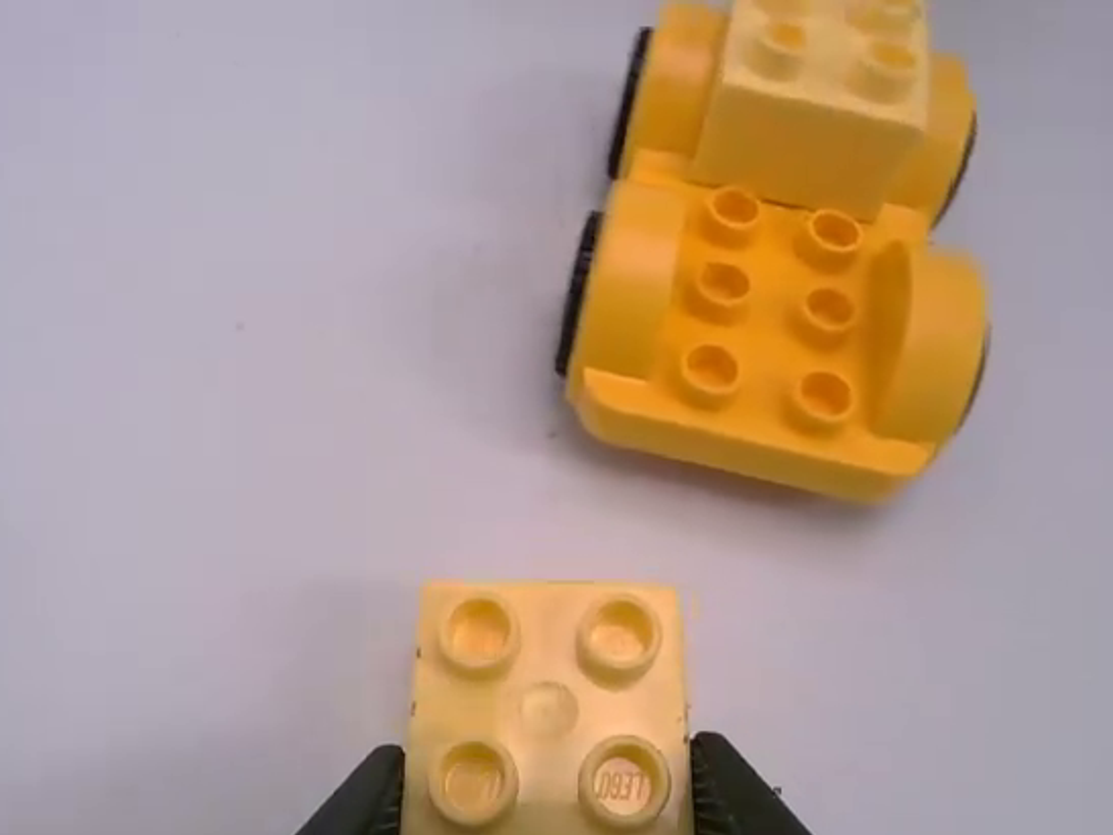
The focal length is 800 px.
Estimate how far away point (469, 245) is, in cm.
14.9
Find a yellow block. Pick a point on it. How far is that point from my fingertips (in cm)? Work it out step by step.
Where the fingertips would meet: pixel (550, 785), depth ≈ 9.5 cm
Yellow block: pixel (780, 345), depth ≈ 11.8 cm
Ahead = object depth - fingertip depth = 11.8 - 9.5 = 2.3 cm
Right of the fingertips ≈ 3.4 cm
Down from the fingertips ≈ -5.7 cm
Straight-line distance = √(ahead² + right² + down²) = √(2.3² + 3.4² + (-5.7)²) = 7.0 cm
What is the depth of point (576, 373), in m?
0.12
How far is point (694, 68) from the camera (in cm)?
13.1
